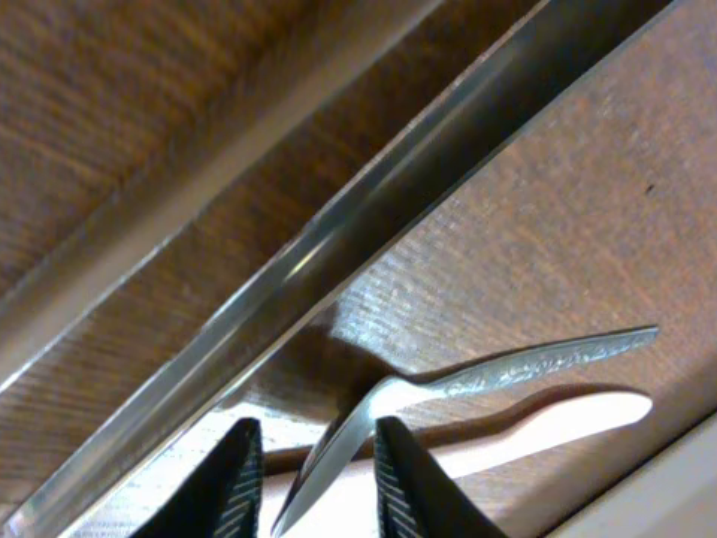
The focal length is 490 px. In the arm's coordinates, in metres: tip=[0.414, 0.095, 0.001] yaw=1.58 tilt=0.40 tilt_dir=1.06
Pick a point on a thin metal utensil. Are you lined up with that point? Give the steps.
Thin metal utensil: at (399, 390)
Where the gripper would land: (299, 396)
Offset right in the image: about 0.024 m
Offset up in the image: about -0.007 m
Image right, in the arm's axes = (cos(yaw), sin(yaw)) = (cos(1.58), sin(1.58)) = (-0.009, 1.000)
Image up, in the arm's axes = (-sin(yaw), cos(yaw)) = (-1.000, -0.009)
Move = offset right * image right + offset up * image up = 0.024 * (-0.009, 1.000) + (-0.007) * (-1.000, -0.009) = (0.007, 0.024) m
Target = tip + move = (0.414, 0.095) + (0.007, 0.024) = (0.421, 0.119) m
Length of the move = sqrt(0.007^2 + 0.024^2) = 0.025 m
Lined up (within 0.02 m)? 0.025 >= 0.02, so no
